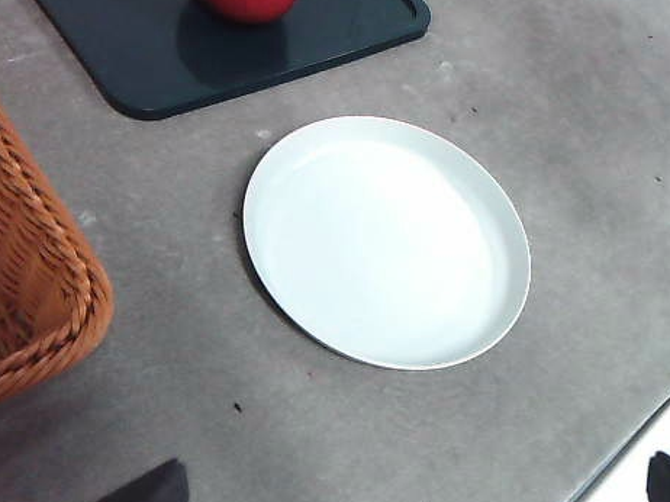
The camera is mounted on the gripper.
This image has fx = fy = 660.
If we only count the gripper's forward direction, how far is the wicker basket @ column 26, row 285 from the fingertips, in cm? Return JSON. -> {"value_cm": 19.2}
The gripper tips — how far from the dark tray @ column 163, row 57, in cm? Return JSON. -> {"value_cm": 40.2}
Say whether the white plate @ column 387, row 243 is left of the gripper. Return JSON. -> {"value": true}
